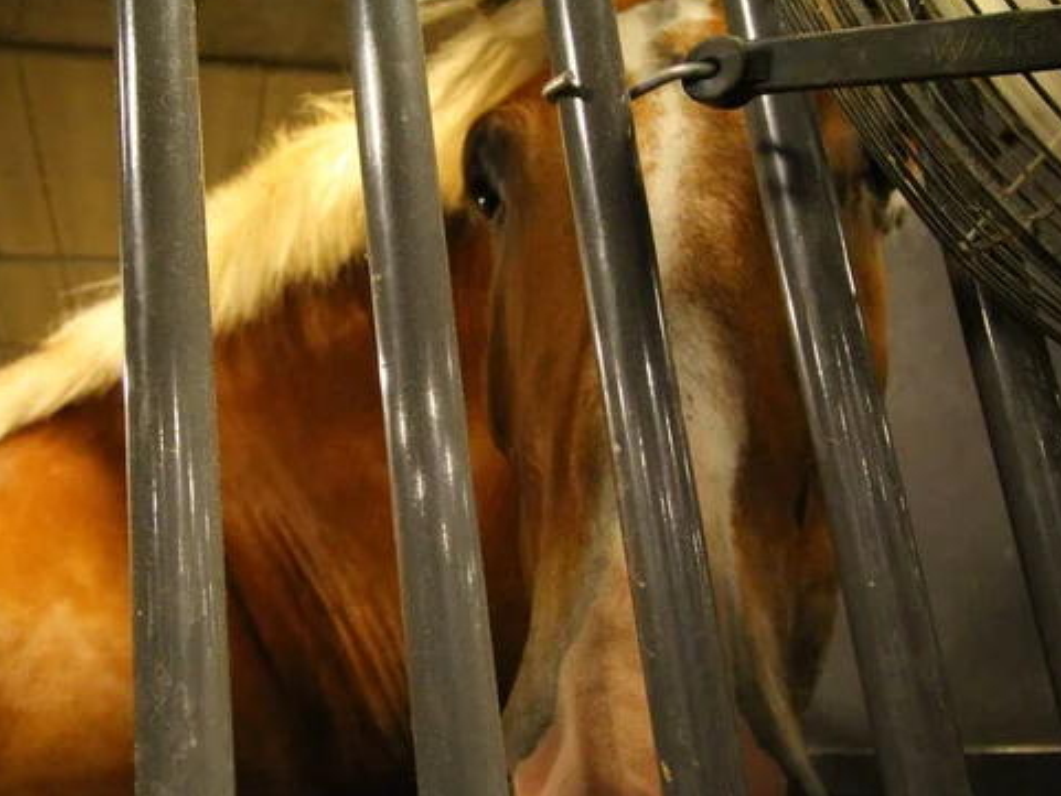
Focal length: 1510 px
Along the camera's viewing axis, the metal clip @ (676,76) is 56.2 centimeters out.
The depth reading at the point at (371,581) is 81.3 centimeters.
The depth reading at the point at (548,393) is 72.0 centimeters.
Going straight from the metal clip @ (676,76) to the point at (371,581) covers 35.2 centimeters.
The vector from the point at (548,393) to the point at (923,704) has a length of 24.3 centimeters.
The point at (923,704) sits 54.7 centimeters from the camera.
